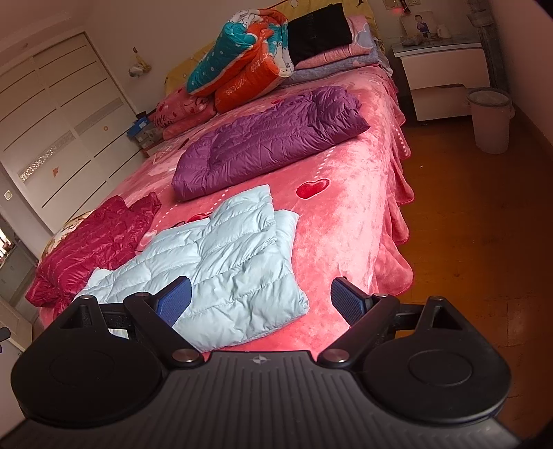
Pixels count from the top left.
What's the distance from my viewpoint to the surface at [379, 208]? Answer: From where the picture was taken, the surface at [379, 208] is about 439 mm away.
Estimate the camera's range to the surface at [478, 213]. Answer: Measured from the camera, the surface at [478, 213] is 663 mm away.
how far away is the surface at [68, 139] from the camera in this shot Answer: The surface at [68, 139] appears at a camera distance of 1927 mm.
